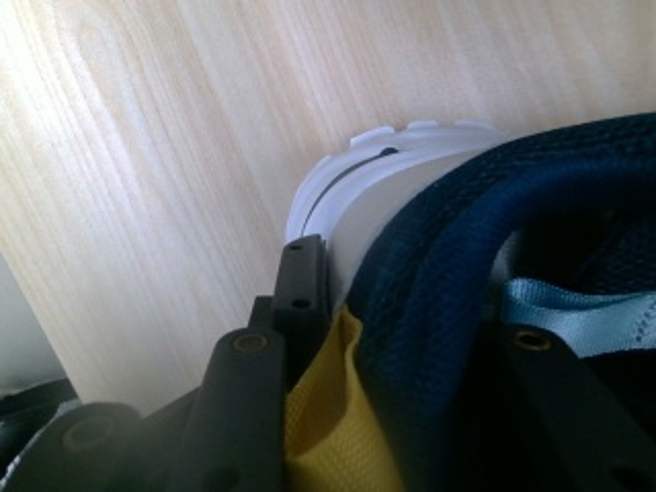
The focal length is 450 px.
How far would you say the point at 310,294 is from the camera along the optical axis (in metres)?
0.09

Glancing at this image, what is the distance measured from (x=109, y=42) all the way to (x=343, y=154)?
0.304ft

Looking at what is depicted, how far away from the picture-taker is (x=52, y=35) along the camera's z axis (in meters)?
0.16

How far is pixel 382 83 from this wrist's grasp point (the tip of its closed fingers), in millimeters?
75

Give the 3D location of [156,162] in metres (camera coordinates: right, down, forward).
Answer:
(-0.064, -0.031, 0.165)

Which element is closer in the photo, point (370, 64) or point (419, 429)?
point (419, 429)

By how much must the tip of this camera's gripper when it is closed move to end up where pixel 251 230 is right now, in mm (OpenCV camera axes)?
(-37, -12, 56)

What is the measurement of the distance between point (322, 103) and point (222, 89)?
0.04 metres

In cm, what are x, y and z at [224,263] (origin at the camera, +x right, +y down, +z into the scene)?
(-4.0, 0.7, 17.2)

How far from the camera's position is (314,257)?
3.96 inches

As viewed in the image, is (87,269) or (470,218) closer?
(470,218)

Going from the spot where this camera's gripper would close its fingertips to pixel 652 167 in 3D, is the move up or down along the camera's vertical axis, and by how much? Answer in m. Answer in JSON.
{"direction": "up", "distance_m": 0.020}

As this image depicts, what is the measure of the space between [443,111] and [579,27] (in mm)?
49

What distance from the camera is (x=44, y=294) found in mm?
180

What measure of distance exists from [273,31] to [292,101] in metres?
0.02

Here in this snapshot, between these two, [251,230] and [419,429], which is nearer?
[419,429]

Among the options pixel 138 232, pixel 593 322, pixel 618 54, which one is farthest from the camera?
pixel 138 232

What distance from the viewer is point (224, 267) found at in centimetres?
17.3

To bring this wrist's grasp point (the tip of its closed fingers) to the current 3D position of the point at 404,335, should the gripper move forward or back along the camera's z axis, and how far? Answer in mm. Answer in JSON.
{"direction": "back", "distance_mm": 41}

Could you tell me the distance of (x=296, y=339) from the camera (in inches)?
3.19

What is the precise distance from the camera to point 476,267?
0.07 m

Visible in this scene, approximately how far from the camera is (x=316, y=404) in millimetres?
68

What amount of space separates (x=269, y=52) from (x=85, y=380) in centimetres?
15.4

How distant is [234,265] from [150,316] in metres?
0.04

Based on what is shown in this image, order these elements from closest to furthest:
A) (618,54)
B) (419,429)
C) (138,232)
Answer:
(419,429)
(618,54)
(138,232)

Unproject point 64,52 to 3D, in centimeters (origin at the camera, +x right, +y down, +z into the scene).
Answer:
(-9.5, -7.0, 15.9)

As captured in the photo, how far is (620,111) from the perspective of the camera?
149mm
